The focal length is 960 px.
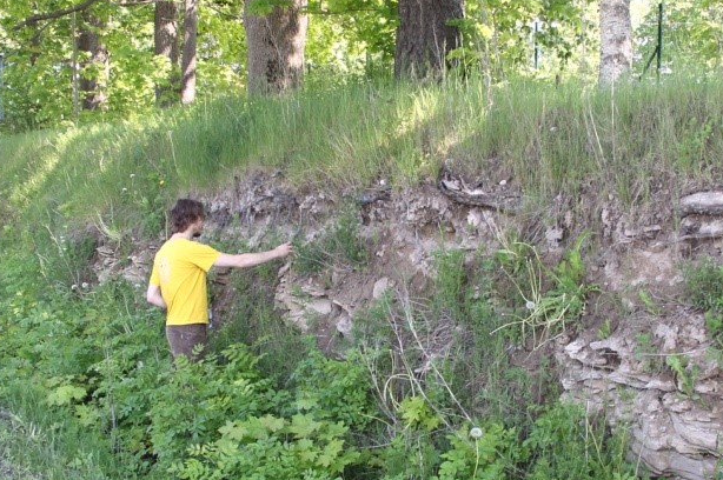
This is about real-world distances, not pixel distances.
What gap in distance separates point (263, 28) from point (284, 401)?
24.5ft

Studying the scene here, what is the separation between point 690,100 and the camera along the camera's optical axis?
614 cm

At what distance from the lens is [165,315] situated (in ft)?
29.4

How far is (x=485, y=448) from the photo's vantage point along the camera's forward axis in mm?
5488

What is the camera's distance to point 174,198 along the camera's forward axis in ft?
35.3

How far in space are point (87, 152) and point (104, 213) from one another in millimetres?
2147

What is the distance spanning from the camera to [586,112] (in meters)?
6.49

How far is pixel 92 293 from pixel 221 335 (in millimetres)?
2522

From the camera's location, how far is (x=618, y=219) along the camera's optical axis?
19.9ft

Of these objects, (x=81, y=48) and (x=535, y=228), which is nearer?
(x=535, y=228)

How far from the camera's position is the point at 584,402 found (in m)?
5.48

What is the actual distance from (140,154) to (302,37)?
3252 millimetres

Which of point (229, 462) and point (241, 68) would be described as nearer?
point (229, 462)

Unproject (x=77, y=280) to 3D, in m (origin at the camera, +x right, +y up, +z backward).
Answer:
(-3.38, -0.50, -11.52)

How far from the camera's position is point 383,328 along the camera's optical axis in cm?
700

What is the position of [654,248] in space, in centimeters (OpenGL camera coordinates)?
(179, -6, -579)

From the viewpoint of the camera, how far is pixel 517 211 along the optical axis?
661 centimetres

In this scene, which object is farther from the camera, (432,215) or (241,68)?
(241,68)

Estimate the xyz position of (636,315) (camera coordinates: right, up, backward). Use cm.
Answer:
(164, -45, -562)

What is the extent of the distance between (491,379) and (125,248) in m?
6.08

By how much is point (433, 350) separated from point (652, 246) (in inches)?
65.7

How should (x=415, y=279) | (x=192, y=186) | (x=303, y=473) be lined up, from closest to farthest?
(x=303, y=473) → (x=415, y=279) → (x=192, y=186)

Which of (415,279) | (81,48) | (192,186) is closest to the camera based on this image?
(415,279)
